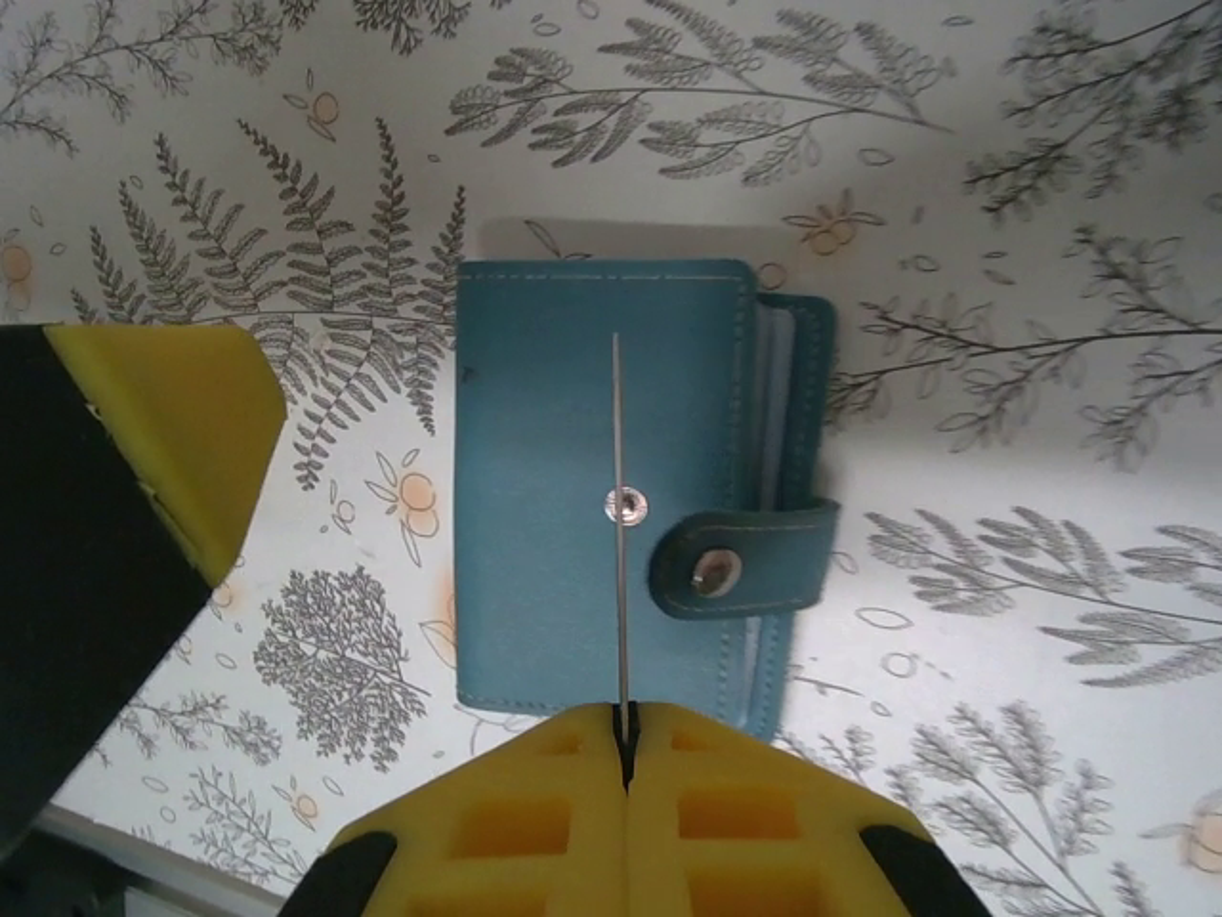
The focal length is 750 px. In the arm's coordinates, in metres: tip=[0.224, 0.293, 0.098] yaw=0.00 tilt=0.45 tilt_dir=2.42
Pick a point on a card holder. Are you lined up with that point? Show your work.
Card holder: at (535, 574)
Where the gripper would land: (707, 620)
Gap right in the picture: about -0.045 m
Gap up in the picture: about -0.002 m
Picture right, in the arm's axes = (cos(yaw), sin(yaw)) = (cos(0.00), sin(0.00)) = (1.000, 0.000)
Picture up, in the arm's axes = (-sin(yaw), cos(yaw)) = (0.000, 1.000)
Move = gap right * picture right + gap up * picture up = -0.045 * (1.000, 0.000) + (-0.002) * (0.000, 1.000) = (-0.045, -0.002) m
Goal = tip + move = (0.224, 0.293) + (-0.045, -0.002) = (0.179, 0.291) m
Length of the move = sqrt((-0.045)^2 + (-0.002)^2) = 0.045 m
Lined up (within 0.02 m)? 0.045 >= 0.02, so no
